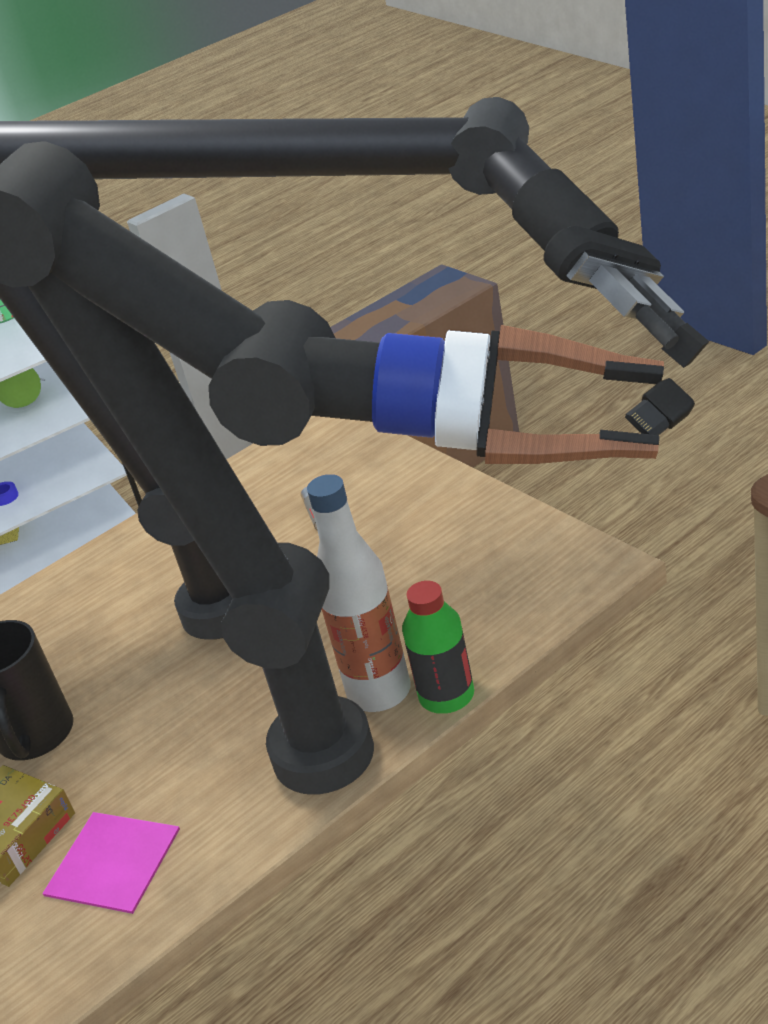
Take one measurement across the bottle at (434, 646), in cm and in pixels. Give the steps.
Real size ≈ 5.1 cm
Edges: (407, 653), (464, 640)
Apparent size = sqrt((464 - 407)^2 + (653 - 640)^2) = 58 px
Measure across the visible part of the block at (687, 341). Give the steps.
Real size ≈ 2.7 cm
Edges: (673, 358), (697, 331)
Apparent size = sqrt((697 - 673)^2 + (358 - 331)^2) = 36 px
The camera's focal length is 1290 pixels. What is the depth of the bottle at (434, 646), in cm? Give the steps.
Distance from the camera = focal length * real size / apparent size = 1290 * 5.1 / 58 = 113.4 cm
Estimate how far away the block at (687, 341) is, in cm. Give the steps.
Distance from the camera = focal length * real size / apparent size = 1290 * 2.7 / 36 = 96.8 cm
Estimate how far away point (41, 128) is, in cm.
103.6
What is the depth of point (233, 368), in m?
0.813
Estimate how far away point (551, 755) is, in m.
2.162
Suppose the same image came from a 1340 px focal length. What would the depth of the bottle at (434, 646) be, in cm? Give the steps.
Distance from the camera = focal length * real size / apparent size = 1340 * 5.1 / 58 = 117.8 cm
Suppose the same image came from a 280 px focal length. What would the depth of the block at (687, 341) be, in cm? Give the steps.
Distance from the camera = focal length * real size / apparent size = 280 * 2.7 / 36 = 21.0 cm
